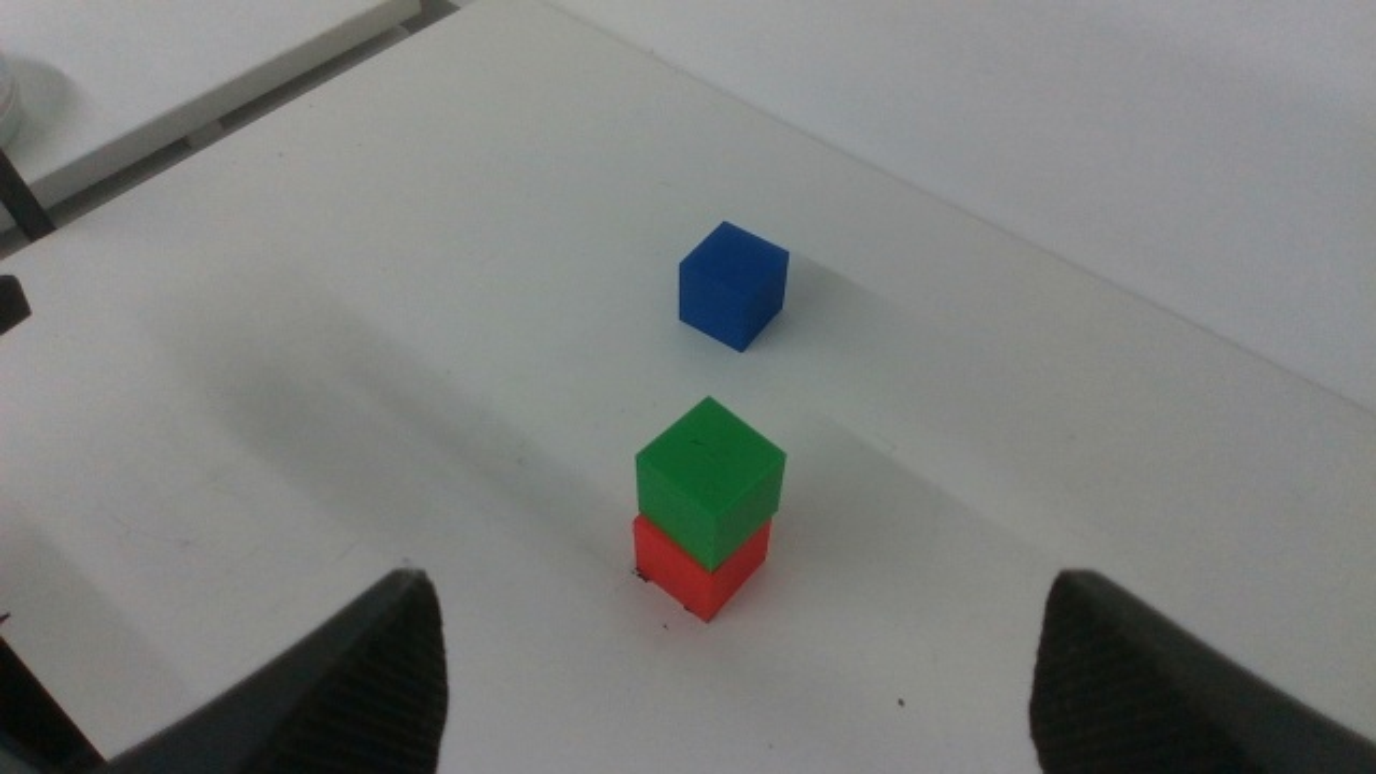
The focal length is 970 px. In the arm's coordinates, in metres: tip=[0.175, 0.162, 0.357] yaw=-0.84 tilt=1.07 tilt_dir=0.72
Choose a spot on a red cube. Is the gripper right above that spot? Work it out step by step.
Red cube: at (699, 588)
Spot straight below the gripper: below the image
Offset right in the image ~ 0.007 m
Offset up in the image ~ 0.186 m
Image right, in the arm's axes = (cos(yaw), sin(yaw)) = (cos(-0.84), sin(-0.84)) = (0.667, -0.745)
Image up, in the arm's axes = (-sin(yaw), cos(yaw)) = (0.745, 0.667)
Move = offset right * image right + offset up * image up = 0.007 * (0.667, -0.745) + 0.186 * (0.745, 0.667) = (0.143, 0.119) m
New position = tip + move = (0.175, 0.162) + (0.143, 0.119) = (0.318, 0.281) m
Length of the move = sqrt(0.143**2 + 0.119**2) = 0.186 m
Lined up (within 0.02 m)? 0.186 >= 0.02, so no
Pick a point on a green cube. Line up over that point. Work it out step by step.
Green cube: at (710, 469)
Spot straight below the gripper: below the image
Offset right in the image ~ 0.009 m
Offset up in the image ~ 0.203 m
Image right, in the arm's axes = (cos(yaw), sin(yaw)) = (cos(-0.84), sin(-0.84)) = (0.667, -0.745)
Image up, in the arm's axes = (-sin(yaw), cos(yaw)) = (0.745, 0.667)
Move = offset right * image right + offset up * image up = 0.009 * (0.667, -0.745) + 0.203 * (0.745, 0.667) = (0.157, 0.129) m
New position = tip + move = (0.175, 0.162) + (0.157, 0.129) = (0.332, 0.291) m
Length of the move = sqrt(0.157**2 + 0.129**2) = 0.203 m
Lined up before moving (within 0.02 m)? 0.203 >= 0.02, so no
